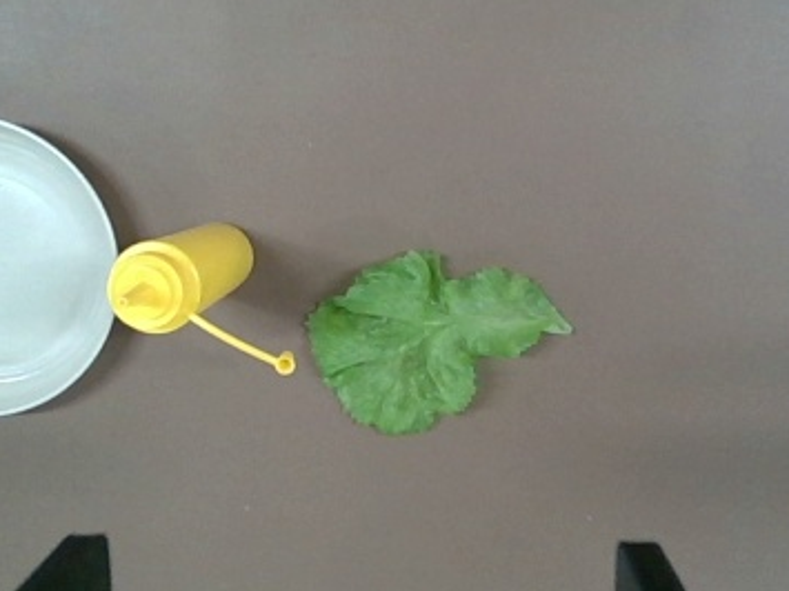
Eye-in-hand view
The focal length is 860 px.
Prompt: If the camera pans right, will the yellow squeeze bottle @ [167, 278] drift toward the middle of the frame? Return JSON.
Response: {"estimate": "no"}

Prompt: Would sliding the yellow squeeze bottle @ [167, 278] leftward in the image start closing the horizontal gap to the green lettuce leaf? Return JSON.
Response: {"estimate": "no"}

